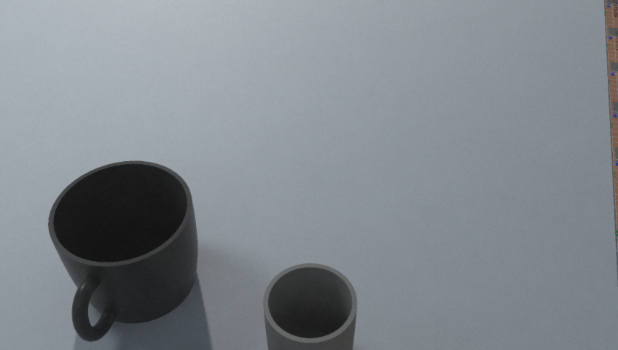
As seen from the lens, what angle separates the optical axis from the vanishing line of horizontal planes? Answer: 45°.
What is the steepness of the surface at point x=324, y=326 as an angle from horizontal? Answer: 87°.
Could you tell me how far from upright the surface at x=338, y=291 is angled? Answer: 0°.
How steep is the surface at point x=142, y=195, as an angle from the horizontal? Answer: 86°.
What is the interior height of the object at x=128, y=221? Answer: 76 mm.
